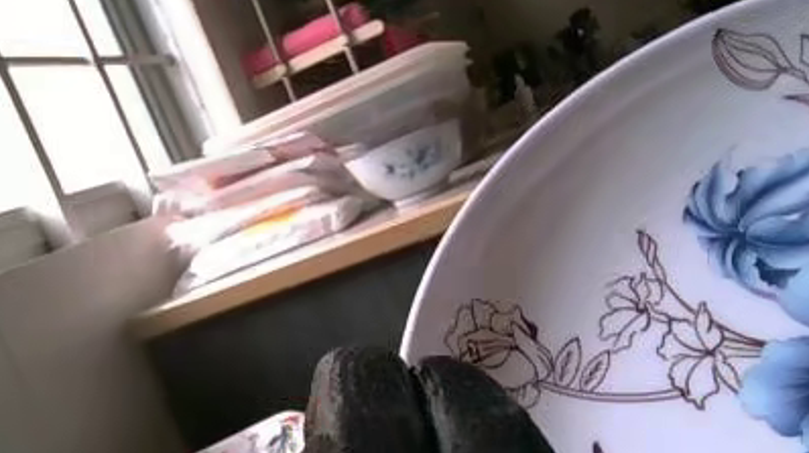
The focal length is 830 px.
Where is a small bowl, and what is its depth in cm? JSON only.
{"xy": [405, 167], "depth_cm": 74.6}
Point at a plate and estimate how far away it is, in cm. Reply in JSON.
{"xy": [726, 273], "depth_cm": 14.6}
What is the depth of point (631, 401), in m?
0.15
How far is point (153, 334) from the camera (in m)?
0.79
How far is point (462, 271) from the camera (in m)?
0.13
